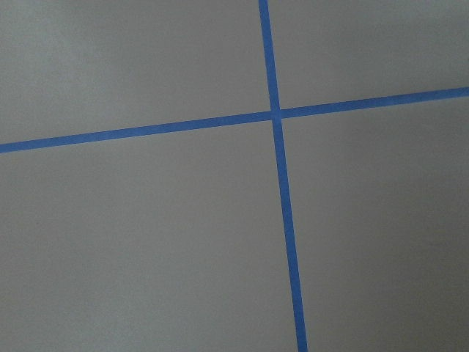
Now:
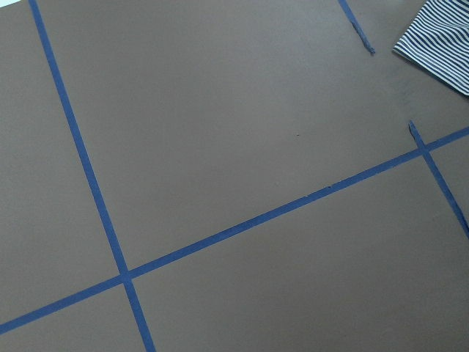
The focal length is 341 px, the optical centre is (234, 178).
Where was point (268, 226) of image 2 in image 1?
[445, 107]
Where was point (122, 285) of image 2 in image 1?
[270, 122]
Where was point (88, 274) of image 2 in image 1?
[235, 103]
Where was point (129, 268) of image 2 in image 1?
[281, 107]
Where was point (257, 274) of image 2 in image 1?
[416, 154]
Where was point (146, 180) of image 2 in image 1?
[320, 18]
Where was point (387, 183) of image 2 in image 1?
out of view
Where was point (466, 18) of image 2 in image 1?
out of view
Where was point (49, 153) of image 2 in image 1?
out of view
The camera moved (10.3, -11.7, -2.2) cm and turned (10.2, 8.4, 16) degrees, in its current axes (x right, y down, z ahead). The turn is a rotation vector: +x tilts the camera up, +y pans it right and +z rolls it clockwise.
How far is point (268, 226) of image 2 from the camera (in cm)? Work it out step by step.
Same point in image 1: (445, 107)
Lens distortion: small
With the camera's turn undone = (445, 107) rotated by (-10.2, -8.4, -16) degrees = (360, 128)
Disparity in y = 128 - 226 = -98 px
Pixels from centre = 128 - 178 = -50 px
Depth = (focal length * move down - pixels from centre * move ahead) / disparity = (341 * (-11.7) - (-50) * (-2.2)) / (-98) = (-3989.7 - 110) / (-98) = -4099.7 / (-98) = 41.8 cm
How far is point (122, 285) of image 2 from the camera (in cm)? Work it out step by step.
Same point in image 1: (270, 122)
Lens distortion: small
With the camera's turn undone = (270, 122) rotated by (-10.2, -8.4, -16) degrees = (212, 182)
Disparity in y = 182 - 285 = -103 px
Pixels from centre = 182 - 178 = 4 px
Depth = (focal length * move down - pixels from centre * move ahead) / disparity = (341 * (-11.7) - 4 * (-2.2)) / (-103) = (-3989.7 - (-8.8)) / (-103) = -3980.9 / (-103) = 38.6 cm
